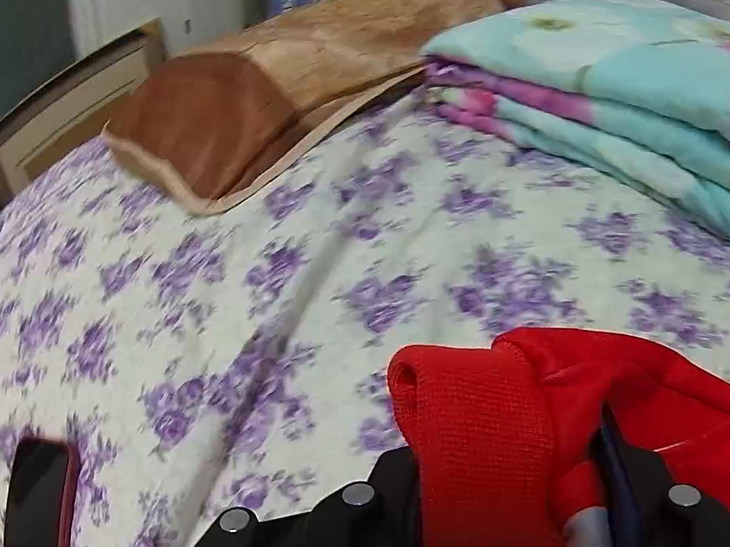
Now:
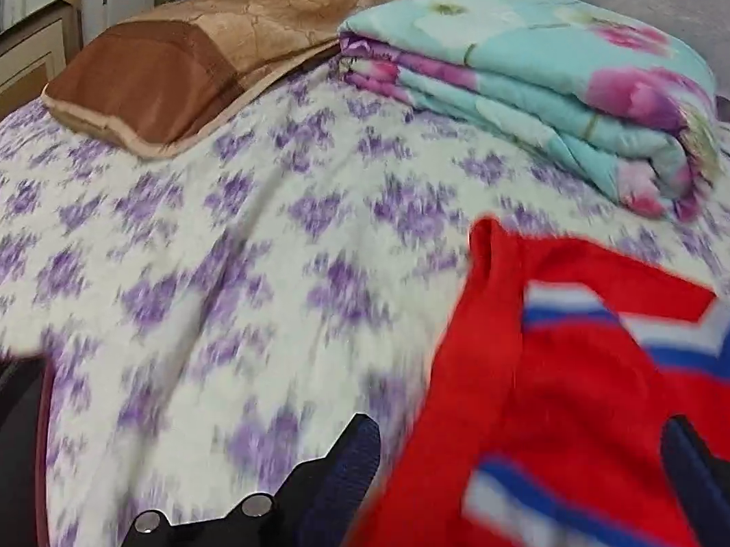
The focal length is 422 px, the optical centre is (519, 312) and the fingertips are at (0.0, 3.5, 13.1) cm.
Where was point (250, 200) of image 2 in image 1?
[297, 281]
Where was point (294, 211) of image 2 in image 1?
[352, 299]
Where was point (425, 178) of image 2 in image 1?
[529, 248]
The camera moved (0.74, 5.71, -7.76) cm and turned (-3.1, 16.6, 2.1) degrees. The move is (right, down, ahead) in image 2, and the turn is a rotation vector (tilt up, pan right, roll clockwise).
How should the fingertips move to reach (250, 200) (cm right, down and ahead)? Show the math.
In image 1: (297, 281)
Lens distortion: too large to triangulate
Estimated depth ≈ 25.0 cm
Right of the camera ≈ -19.2 cm
Down from the camera ≈ -8.0 cm
Offset = (right, down, depth) - fingertips = (-19.2, -8.0, 25.0) - (0.0, 3.5, 13.1) = (-19.2, -11.5, 11.9) cm
Between the fingers? no
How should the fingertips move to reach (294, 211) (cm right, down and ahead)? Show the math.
In image 1: (352, 299)
Lens distortion: too large to triangulate
Estimated depth ≈ 26.1 cm
Right of the camera ≈ -15.8 cm
Down from the camera ≈ -7.1 cm
Offset = (right, down, depth) - fingertips = (-15.8, -7.1, 26.1) - (0.0, 3.5, 13.1) = (-15.8, -10.6, 13.0) cm
Between the fingers? no
